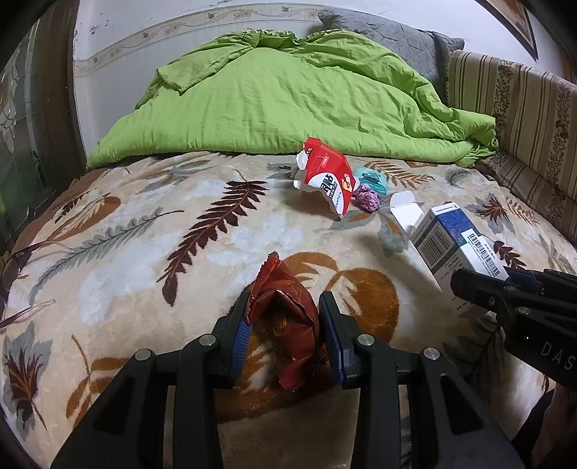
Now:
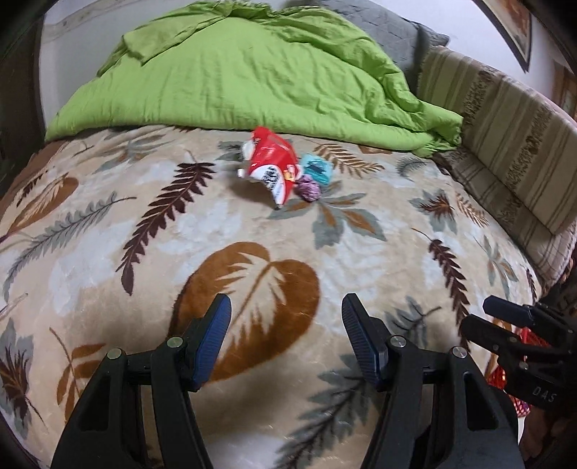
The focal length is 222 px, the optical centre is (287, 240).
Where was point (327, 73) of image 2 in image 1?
[362, 93]
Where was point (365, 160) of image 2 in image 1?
[415, 172]
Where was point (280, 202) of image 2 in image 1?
[340, 212]
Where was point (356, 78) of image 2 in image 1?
[390, 95]
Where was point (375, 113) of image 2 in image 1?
[415, 127]
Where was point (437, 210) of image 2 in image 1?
[492, 213]
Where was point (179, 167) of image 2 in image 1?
[228, 185]
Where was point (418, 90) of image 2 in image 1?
[448, 100]
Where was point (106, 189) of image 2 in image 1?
[150, 207]
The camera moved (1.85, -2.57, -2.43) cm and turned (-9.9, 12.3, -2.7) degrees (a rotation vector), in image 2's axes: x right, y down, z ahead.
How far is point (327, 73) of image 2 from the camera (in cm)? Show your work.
Match in image 1: (362, 93)
Lens distortion: too large to triangulate
Depth ≈ 48.8 cm
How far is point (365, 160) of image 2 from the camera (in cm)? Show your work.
Match in image 1: (415, 172)
Lens distortion: too large to triangulate
Depth ≈ 43.3 cm
